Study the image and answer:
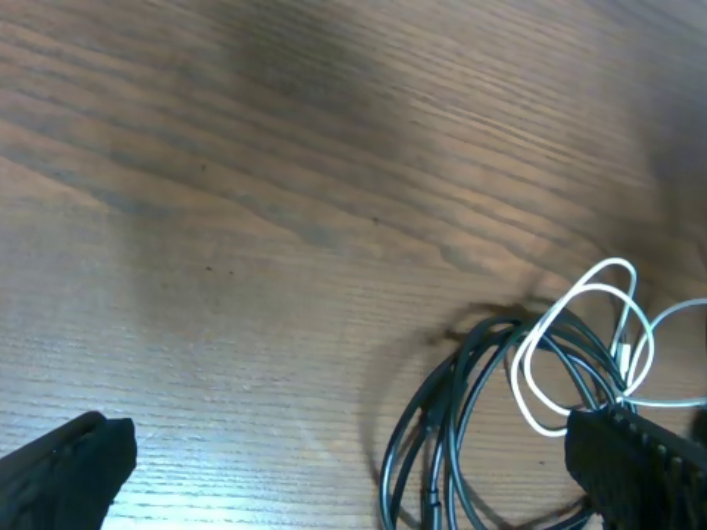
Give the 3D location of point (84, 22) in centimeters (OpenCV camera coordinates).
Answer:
(-11.9, -10.7, 20.9)

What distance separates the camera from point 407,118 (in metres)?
0.264

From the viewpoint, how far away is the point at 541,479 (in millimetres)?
281

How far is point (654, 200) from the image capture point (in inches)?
12.90

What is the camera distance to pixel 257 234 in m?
0.231

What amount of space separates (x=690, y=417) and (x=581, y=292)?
0.420 feet

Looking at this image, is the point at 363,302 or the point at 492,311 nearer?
the point at 363,302

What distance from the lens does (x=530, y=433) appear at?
28.0 cm

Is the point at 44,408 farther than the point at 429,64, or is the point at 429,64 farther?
the point at 429,64

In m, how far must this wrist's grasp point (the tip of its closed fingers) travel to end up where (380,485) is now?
0.163

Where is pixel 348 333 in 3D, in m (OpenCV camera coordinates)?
(-0.003, 0.035, 0.244)

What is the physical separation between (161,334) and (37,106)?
0.363ft

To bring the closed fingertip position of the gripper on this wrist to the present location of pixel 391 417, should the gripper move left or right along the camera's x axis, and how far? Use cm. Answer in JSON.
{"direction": "right", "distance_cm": 2.1}

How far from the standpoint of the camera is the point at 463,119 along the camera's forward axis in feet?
0.907

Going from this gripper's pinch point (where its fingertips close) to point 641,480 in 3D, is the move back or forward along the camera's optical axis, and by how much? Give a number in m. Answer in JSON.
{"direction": "back", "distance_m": 0.020}

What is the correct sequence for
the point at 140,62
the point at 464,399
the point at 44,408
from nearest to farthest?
the point at 44,408, the point at 140,62, the point at 464,399

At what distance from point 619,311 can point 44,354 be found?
1.057ft

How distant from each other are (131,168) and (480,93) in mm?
196

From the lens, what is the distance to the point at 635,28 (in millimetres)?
333

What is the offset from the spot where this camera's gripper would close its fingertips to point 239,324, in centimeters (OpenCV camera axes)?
(-5.2, -0.6, 13.0)

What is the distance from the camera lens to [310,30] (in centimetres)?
24.7

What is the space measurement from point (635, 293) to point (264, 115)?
0.262 m

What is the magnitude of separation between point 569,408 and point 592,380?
23 millimetres

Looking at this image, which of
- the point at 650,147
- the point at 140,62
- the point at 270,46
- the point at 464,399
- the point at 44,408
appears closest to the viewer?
the point at 44,408

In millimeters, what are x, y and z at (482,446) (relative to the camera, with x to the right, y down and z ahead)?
(72, 102, 268)

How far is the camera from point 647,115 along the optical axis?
331mm

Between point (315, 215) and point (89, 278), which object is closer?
point (89, 278)
